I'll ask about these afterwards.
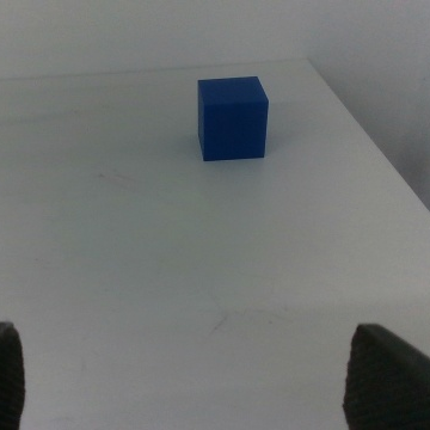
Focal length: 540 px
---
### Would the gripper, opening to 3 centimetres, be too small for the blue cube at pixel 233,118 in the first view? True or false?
True.

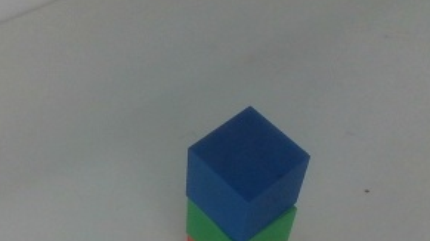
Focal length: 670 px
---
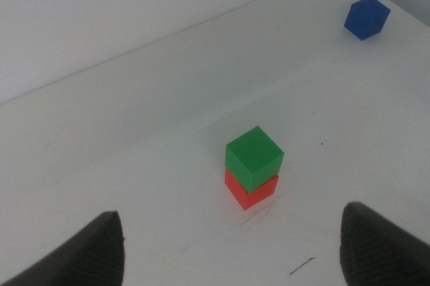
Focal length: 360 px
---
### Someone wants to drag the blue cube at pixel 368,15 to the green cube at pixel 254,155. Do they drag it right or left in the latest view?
Left.

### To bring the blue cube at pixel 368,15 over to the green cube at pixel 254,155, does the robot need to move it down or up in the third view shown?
Down.

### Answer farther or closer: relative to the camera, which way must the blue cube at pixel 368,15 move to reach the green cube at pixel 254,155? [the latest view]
Closer.

